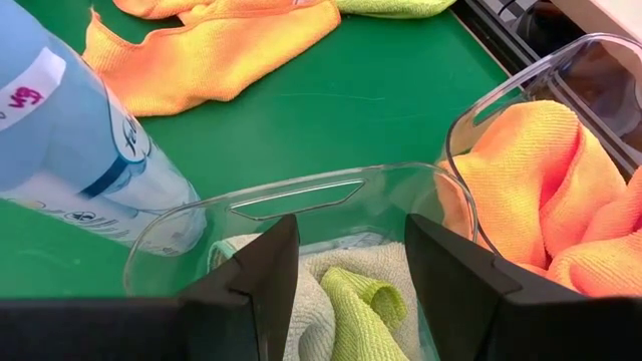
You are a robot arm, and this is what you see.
what in-plane offset gets the end effector aligned with the orange microfiber towel at <195, 63> in the wrist cam view
Roughly is fine. -> Move 120 millimeters left and 51 millimeters up.
My fingers vs the light-blue bottle at <87, 171>: how far apart, left to right? Roughly is fine. -> 101 millimeters left, roughly.
I'd like the distance from the camera to the orange microfiber towel at <195, 63>. Roughly is fine. -> It's 283 millimeters away.
Along the approach direction, how far is the light-blue bottle at <87, 171> past the fingertips? Roughly is fine. -> Still 22 millimeters.
Does pointing the jaws straight at the light-blue bottle at <87, 171> require an upward or a downward shift in the gripper camera image? -> In the picture, up.
